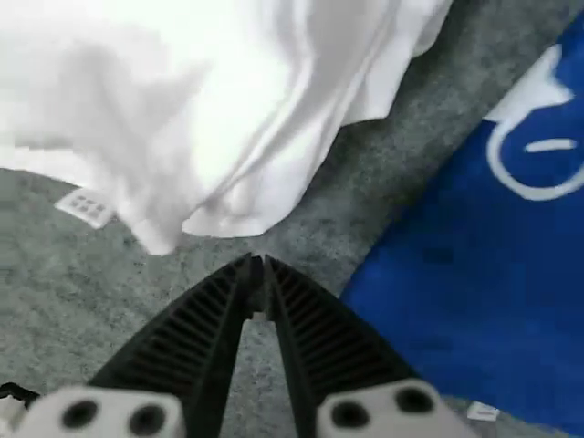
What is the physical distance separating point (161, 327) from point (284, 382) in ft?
0.414

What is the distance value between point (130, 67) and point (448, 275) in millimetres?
118

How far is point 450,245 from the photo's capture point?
13.1 cm

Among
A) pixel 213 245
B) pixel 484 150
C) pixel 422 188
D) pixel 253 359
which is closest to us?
pixel 484 150

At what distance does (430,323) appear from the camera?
0.148m

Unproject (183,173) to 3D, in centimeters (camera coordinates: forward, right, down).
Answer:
(13.3, -3.3, -1.3)

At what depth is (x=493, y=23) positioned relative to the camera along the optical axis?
111mm

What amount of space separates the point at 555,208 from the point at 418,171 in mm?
40

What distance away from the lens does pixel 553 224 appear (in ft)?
0.399

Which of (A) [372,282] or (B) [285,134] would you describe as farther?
(A) [372,282]

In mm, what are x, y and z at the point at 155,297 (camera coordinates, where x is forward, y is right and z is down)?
(183, -58, 37)

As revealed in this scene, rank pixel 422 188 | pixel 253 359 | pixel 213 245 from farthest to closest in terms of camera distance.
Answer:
pixel 253 359
pixel 213 245
pixel 422 188

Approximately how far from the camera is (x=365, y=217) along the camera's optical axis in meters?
0.148

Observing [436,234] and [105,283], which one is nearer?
[436,234]

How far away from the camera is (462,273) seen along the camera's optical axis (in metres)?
0.135

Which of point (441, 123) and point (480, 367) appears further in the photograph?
point (480, 367)

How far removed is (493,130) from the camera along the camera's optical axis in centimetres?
11.2

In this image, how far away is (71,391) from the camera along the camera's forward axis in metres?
0.076

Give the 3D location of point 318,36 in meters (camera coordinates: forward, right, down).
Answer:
(0.106, 0.008, -0.045)

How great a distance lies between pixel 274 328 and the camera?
185mm

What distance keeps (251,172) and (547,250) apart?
3.69 inches

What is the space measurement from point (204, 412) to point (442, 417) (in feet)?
0.150

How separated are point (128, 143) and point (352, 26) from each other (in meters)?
0.076
